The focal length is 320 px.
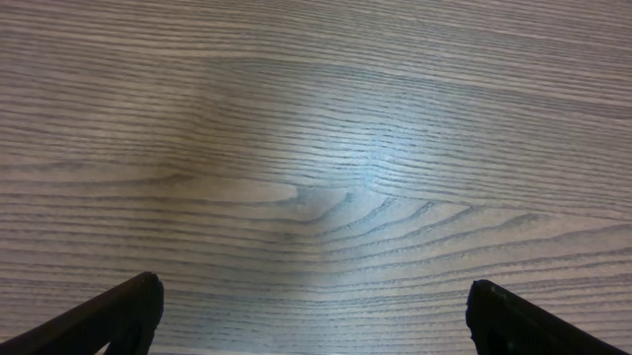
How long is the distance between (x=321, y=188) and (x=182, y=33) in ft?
0.477

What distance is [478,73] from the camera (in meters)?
0.240

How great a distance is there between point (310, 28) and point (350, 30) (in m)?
0.029

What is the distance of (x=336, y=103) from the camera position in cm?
23.1

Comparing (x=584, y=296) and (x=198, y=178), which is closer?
(x=198, y=178)

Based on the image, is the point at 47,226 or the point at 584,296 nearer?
the point at 47,226

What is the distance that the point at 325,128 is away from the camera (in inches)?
9.09

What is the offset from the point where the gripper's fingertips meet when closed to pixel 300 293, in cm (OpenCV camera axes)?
(-1.1, 5.0, 13.7)

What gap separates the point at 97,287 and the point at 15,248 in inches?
2.32

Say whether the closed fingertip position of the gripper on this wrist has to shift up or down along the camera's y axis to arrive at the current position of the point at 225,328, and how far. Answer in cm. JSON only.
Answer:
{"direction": "down", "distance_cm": 7.4}

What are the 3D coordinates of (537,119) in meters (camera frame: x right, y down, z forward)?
(0.170, -0.045, 0.246)

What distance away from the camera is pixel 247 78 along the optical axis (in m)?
0.225

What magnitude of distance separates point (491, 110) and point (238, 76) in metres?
0.189

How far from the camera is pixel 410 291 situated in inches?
9.43

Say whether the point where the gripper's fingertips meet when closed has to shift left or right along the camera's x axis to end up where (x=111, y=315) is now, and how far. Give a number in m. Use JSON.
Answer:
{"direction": "left", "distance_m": 0.046}

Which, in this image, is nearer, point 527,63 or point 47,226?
point 47,226

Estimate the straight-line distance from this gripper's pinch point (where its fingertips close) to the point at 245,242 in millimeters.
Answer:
142

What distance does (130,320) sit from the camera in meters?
0.080

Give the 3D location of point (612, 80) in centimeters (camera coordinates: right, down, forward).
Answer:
(23.3, -7.7, 25.1)

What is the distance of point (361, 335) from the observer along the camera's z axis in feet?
0.777

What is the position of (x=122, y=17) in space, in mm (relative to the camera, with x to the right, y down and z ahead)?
(-132, -110, 216)

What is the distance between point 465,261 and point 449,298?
0.099 ft

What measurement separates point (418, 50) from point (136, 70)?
20.0 centimetres

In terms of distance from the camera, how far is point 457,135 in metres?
0.240

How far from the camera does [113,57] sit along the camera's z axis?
0.710 feet
